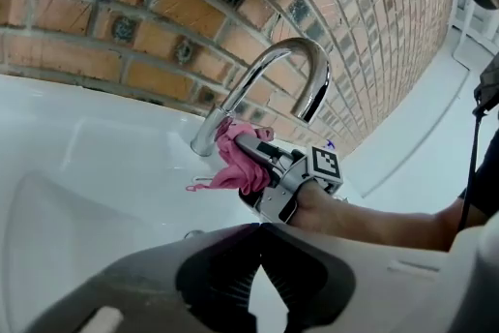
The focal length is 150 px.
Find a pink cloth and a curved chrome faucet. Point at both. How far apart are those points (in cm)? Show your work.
Pink cloth: pixel (244, 173), depth ≈ 23.2 cm
Curved chrome faucet: pixel (310, 101), depth ≈ 12.4 cm
Difference in the image plane ≈ 10.8 cm
Depth difference = 23.2 − 12.4 = 10.8 cm
Straight-line distance = √(difference in the image plane² + depth difference²) = √(10.8² + 10.8²) = 15.3 cm
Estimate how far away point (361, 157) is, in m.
1.123
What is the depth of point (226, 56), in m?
0.239
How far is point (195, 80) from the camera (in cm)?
24.9
